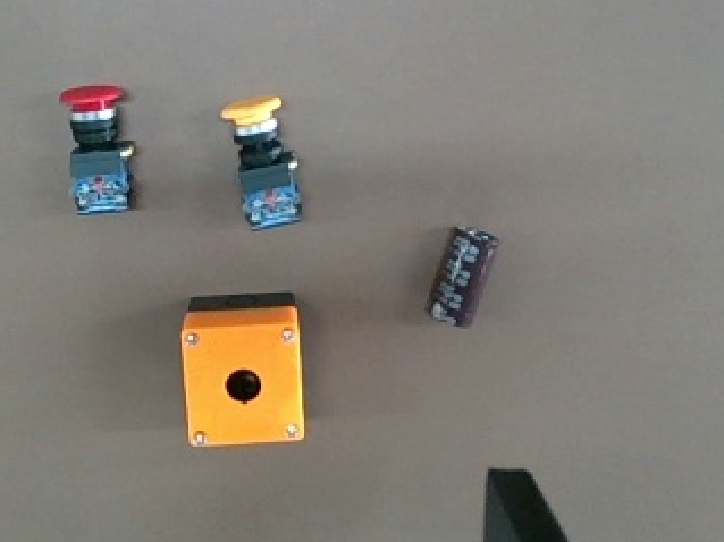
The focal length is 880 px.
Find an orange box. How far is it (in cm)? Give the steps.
Position in the image: (239, 339)
Edge pixels: (238, 295), (247, 442)
Span in the image = sqrt((247 - 238)^2 + (442 - 295)^2) = 147 px
Real span: about 9.2 cm
Depth = focal length * real span / span in the image = 880 * 9.2 / 147 = 55.1 cm
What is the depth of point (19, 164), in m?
0.572
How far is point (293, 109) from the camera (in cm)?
57.1
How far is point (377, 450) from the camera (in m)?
0.619
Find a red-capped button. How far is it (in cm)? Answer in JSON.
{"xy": [89, 98], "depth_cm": 54.0}
